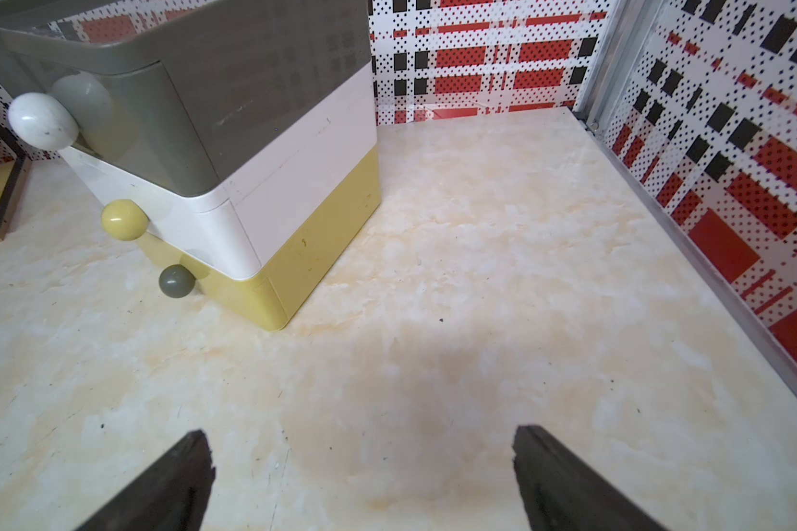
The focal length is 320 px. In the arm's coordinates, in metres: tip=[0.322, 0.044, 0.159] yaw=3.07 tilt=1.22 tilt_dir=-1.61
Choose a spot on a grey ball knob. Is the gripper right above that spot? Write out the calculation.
Grey ball knob: pixel (176, 280)
Spot straight below the gripper: (386, 529)
Offset right in the picture ≈ -0.176 m
Offset up in the picture ≈ 0.162 m
Picture right, in the arm's axes = (cos(yaw), sin(yaw)) = (cos(3.07), sin(3.07)) = (-0.997, 0.072)
Picture up, in the arm's axes = (-sin(yaw), cos(yaw)) = (-0.072, -0.997)
Move = offset right × picture right + offset up × picture up = -0.176 × (-0.997, 0.072) + 0.162 × (-0.072, -0.997) = (0.164, -0.174) m
Goal = tip + move = (0.322, 0.044) + (0.164, -0.174) = (0.486, -0.130) m
Distance to move = √(0.164² + (-0.174)²) = 0.239 m
Lined up (within 0.02 m)? 0.239 ≥ 0.02, so no
